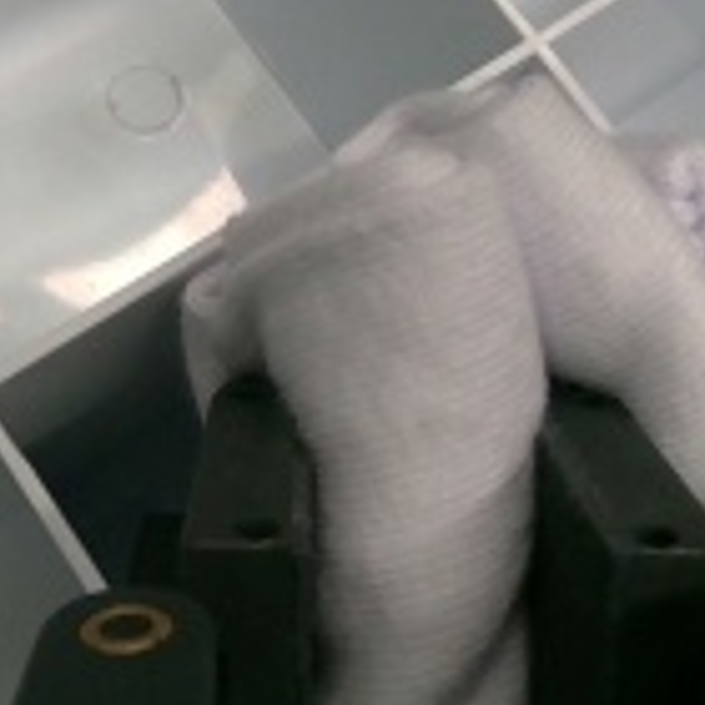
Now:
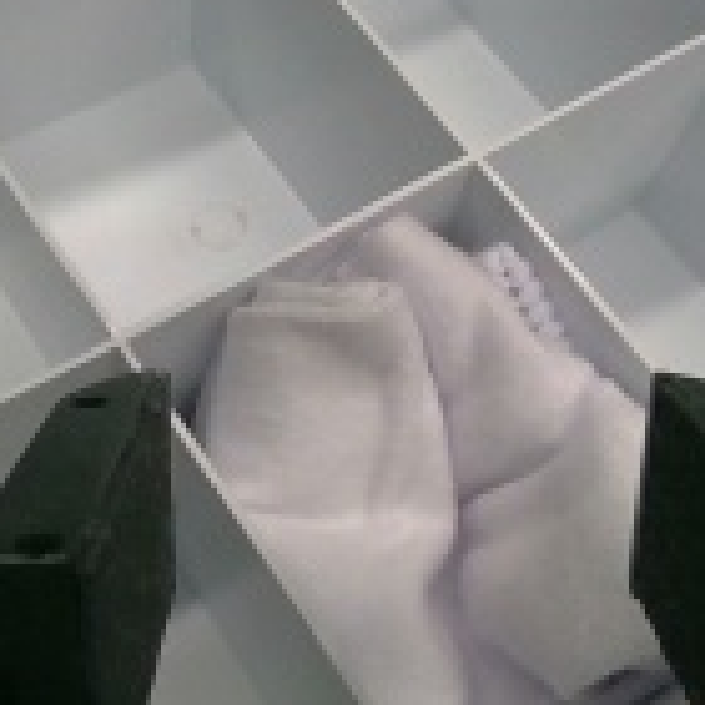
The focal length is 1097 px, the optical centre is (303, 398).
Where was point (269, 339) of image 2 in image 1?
moved
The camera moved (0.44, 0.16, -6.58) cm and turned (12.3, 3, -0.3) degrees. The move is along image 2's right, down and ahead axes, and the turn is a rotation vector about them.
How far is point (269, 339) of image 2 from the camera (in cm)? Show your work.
In image 1: it moved, so can't triangulate
Estimated depth: about 22.0 cm
